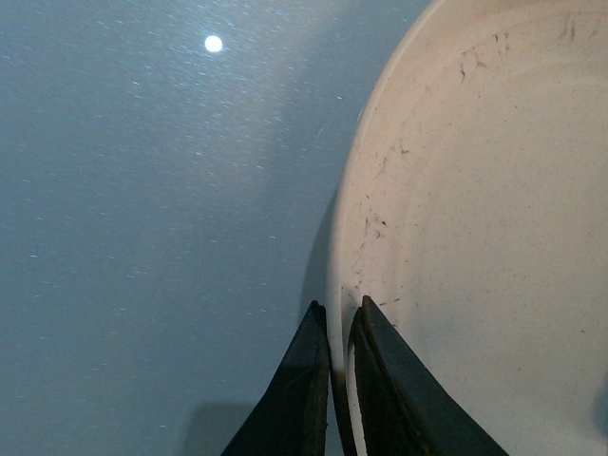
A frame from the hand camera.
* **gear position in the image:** No gear in view.
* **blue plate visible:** No.
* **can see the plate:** Yes.
